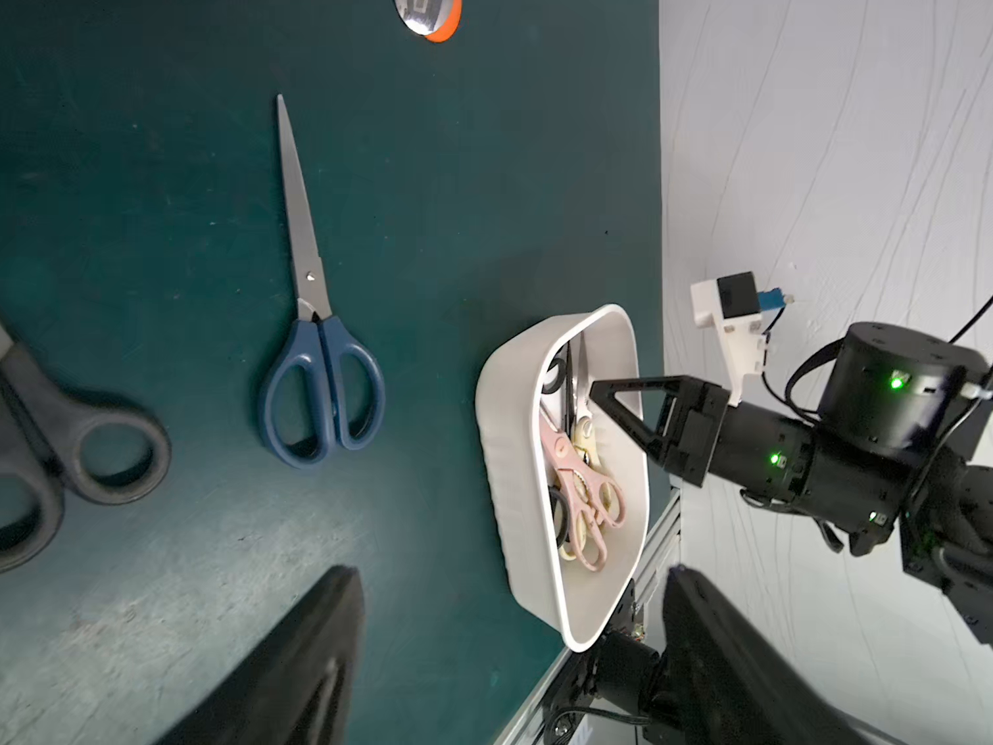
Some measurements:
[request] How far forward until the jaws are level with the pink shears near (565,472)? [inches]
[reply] About 9.3 in, forward only.
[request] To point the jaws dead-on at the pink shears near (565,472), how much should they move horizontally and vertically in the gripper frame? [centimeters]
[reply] Shift 4.5 cm to the right and 18.2 cm down.
